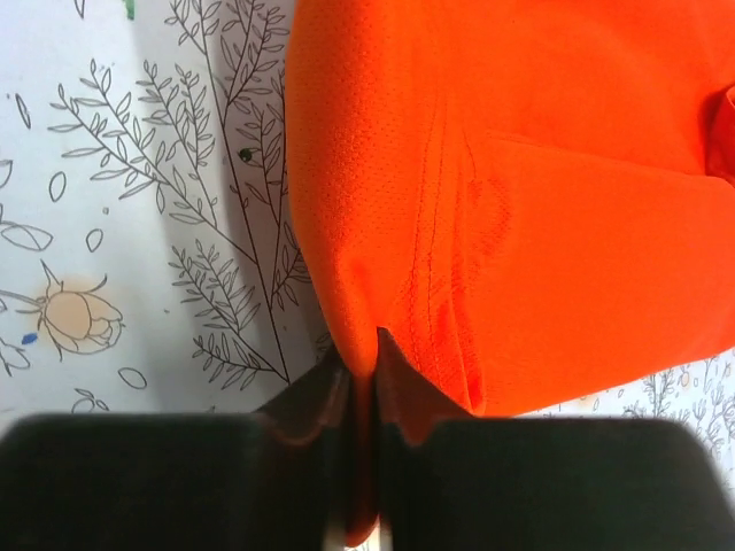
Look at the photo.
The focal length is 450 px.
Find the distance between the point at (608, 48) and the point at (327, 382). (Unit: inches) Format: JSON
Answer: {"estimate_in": 7.8}
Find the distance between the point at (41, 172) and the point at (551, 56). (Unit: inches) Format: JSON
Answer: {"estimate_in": 7.3}
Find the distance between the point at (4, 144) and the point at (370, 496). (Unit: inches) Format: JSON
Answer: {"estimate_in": 4.9}
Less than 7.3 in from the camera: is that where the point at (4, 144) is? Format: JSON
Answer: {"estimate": true}
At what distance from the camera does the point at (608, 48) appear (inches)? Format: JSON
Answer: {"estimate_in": 7.8}
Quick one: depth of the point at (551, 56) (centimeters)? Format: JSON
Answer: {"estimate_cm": 18.3}
